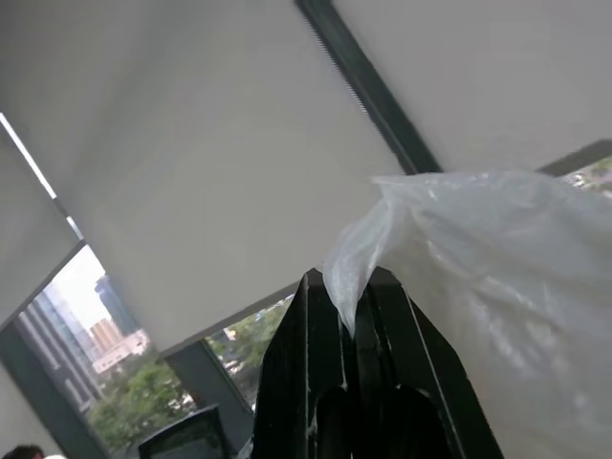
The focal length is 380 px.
- Please tell me the depth of the plastic bag at pixel column 497, row 278 as seen from the camera. Answer in a sentence.
- It's 9.8 cm away.
- how about point column 463, row 338, is it farther than 7.4 cm from the camera
- Yes.
- Find the depth of point column 486, row 337. Answer in a sentence.
- That's 9.9 cm.
- How far away does point column 410, row 273 sit from the point where this was shot? Tell me briefly.
- 9.8 cm or so.
- Which is closer to where the photo was taken from, point column 434, row 367 or point column 575, row 334? Tell me briefly.
- Point column 434, row 367, I think.
- Checking: how far is point column 571, row 368 from my camera right now? Answer in a sentence.
- I'd say 9.5 cm.
- Depth of point column 553, row 342 from the viewer? Tell me briefly.
- 9.5 cm, roughly.
